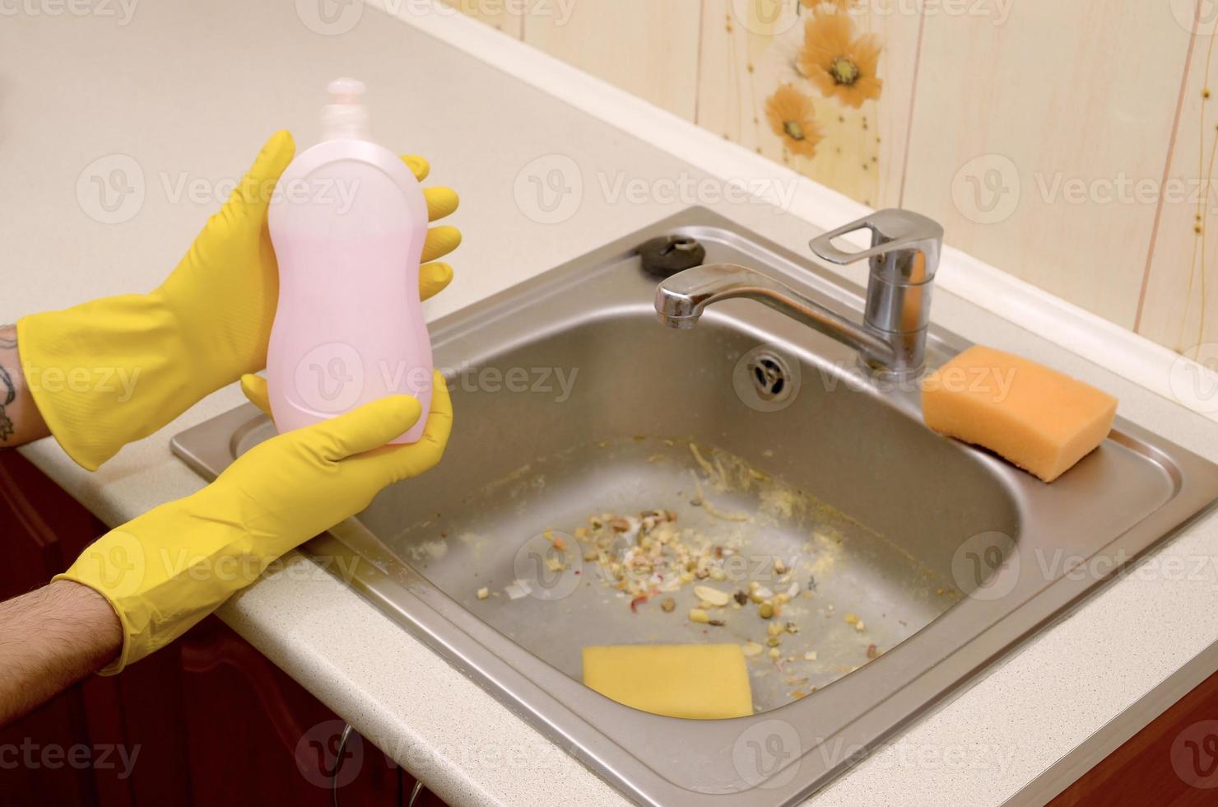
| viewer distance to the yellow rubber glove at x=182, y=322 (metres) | 1.33 |
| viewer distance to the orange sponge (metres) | 1.32 |
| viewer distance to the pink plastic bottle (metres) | 1.23 |
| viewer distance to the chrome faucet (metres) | 1.39 |
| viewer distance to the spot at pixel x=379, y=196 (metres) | 1.23 |
